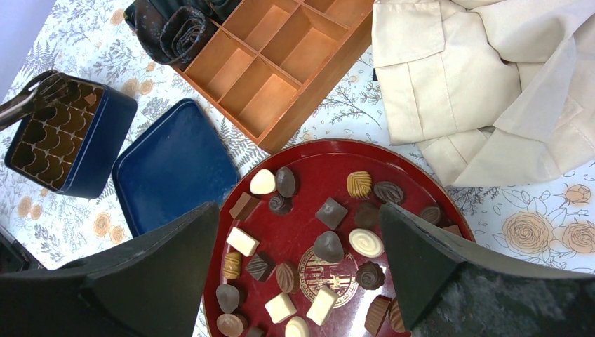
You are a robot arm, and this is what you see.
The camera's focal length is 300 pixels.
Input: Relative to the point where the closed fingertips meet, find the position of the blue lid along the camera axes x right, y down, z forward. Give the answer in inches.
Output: (-7.3, -0.7, 11.8)
